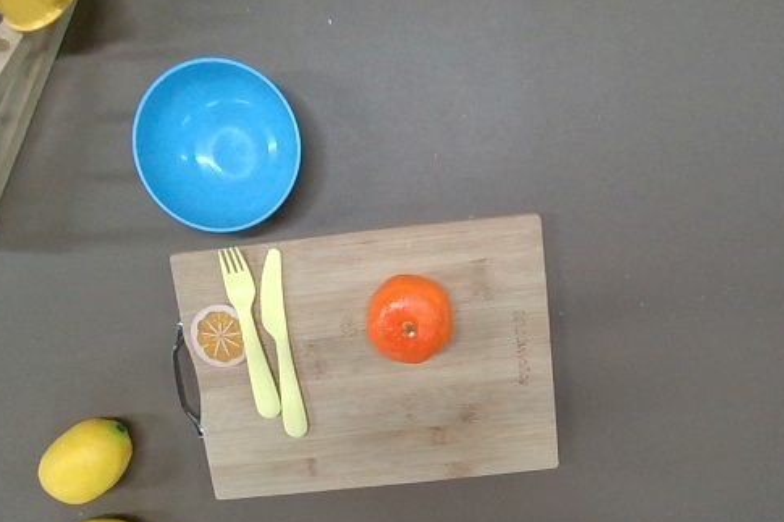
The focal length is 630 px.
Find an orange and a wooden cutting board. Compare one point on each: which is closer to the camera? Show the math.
Orange: at (411, 309), depth ≈ 50.2 cm
Wooden cutting board: at (469, 412), depth ≈ 57.5 cm
Comparison: 50.2 < 57.5
Closer to the camera: orange
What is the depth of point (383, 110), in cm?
54.2
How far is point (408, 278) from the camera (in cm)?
52.1
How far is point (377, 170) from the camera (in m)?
0.55
